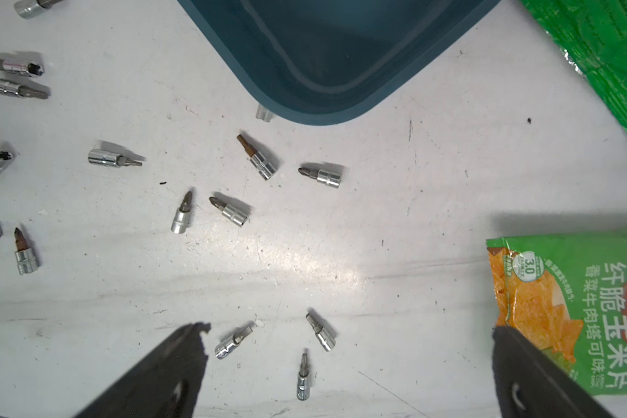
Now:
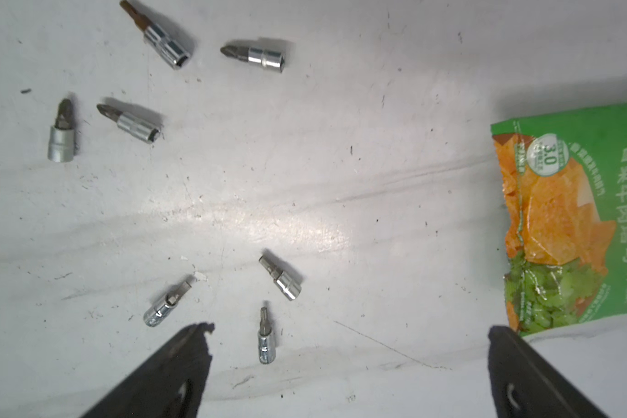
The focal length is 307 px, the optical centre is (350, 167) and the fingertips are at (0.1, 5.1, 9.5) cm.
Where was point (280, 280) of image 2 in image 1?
[320, 334]
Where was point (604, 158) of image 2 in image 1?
[571, 272]
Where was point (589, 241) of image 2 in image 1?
[561, 334]
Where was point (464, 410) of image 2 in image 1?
out of view
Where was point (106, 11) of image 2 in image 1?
[226, 138]
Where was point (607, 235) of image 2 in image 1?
[575, 330]
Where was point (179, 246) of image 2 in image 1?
[247, 299]
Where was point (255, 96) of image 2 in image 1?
[317, 200]
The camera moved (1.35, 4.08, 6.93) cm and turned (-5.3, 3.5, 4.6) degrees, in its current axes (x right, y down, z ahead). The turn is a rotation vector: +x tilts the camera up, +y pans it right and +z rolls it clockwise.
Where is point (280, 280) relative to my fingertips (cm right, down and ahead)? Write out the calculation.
Same point in image 1: (320, 334)
Lens distortion: small
Corrected for the turn = (320, 334) rotated by (5.3, -3.5, -4.6) degrees = (315, 302)
Parallax in x = 315 - 280 = 35 px
Pixels from centre = 315 - 350 = -35 px
Depth = (focal length * move right - pixels from centre * move ahead) / parallax = (307 * 1.35 - (-35) * 6.93) / 35 = (414.45 - (-242.55)) / 35 = 657 / 35 = 18.8 cm
Right of the camera: about -4.3 cm
Down from the camera: about 6.4 cm
Offset = (right, down, depth) - fingertips = (-4.3, 6.4, 18.8) - (0.1, 5.1, 9.5) = (-4.4, 1.3, 9.3) cm
If I closed now, would that point be between the fingertips? no
